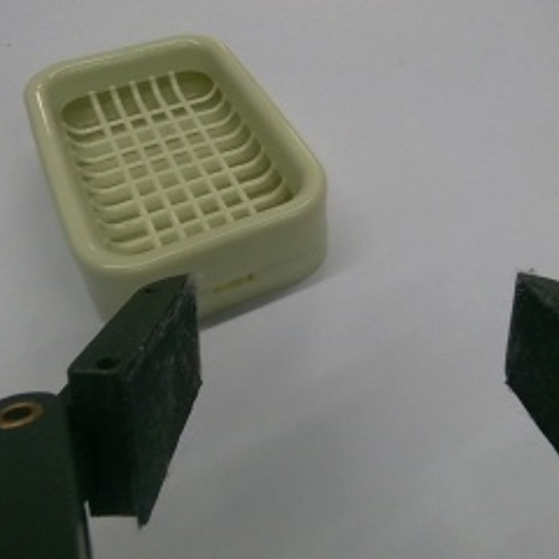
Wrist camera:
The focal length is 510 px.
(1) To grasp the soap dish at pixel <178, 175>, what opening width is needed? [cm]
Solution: 8.3 centimetres
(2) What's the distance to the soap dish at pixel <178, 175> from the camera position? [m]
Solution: 0.189 metres
